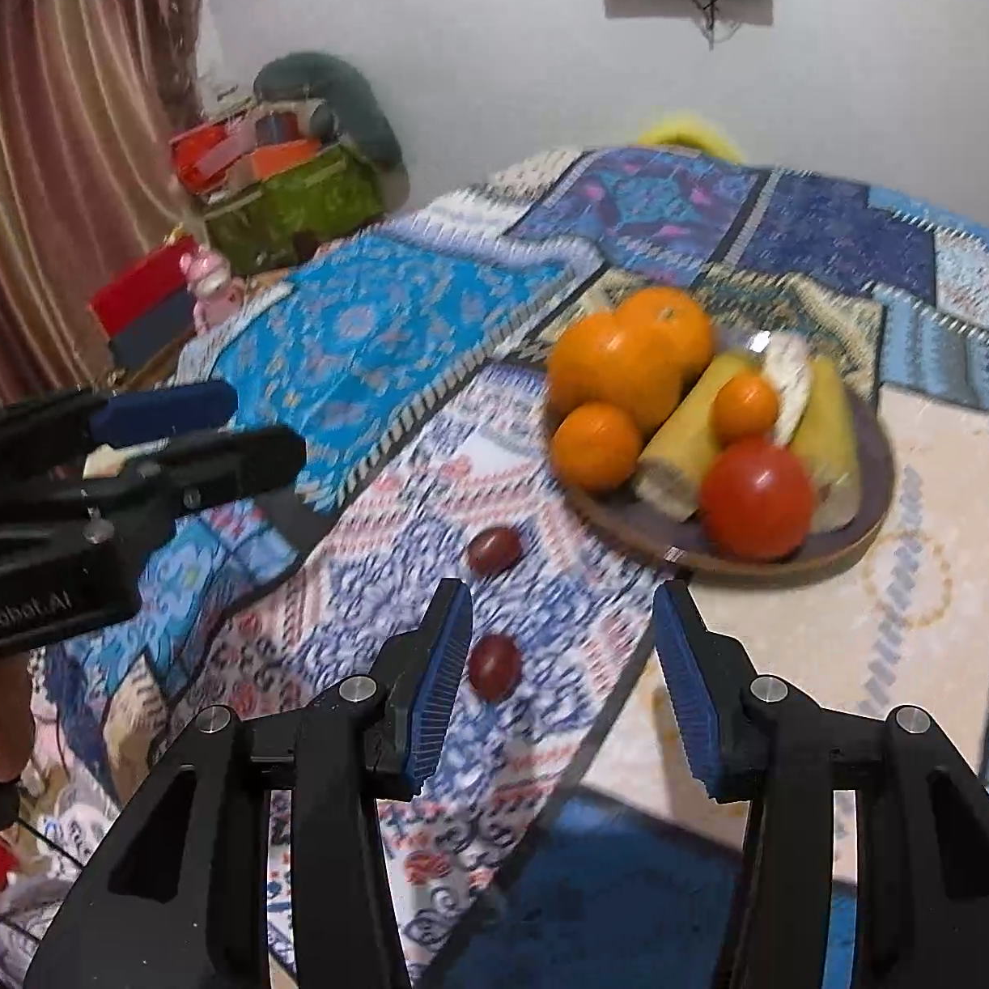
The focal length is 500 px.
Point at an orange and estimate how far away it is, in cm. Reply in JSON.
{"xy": [597, 446], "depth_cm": 20.7}
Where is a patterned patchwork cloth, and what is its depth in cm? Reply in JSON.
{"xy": [975, 610], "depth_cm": 17.5}
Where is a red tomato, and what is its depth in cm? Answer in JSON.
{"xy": [755, 497], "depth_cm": 17.9}
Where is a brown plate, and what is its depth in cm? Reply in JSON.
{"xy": [624, 519], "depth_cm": 21.5}
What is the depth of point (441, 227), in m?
0.454
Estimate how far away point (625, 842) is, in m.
0.138
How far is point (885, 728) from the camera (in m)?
0.064
